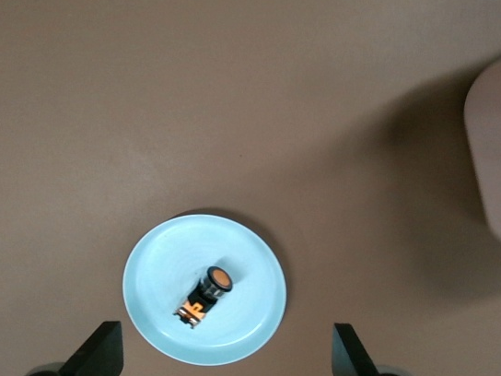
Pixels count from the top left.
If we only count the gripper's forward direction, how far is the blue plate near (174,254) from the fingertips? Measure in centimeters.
About 24.3 centimeters.
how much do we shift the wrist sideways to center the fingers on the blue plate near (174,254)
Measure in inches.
For the blue plate near (174,254): 3.0 inches left.
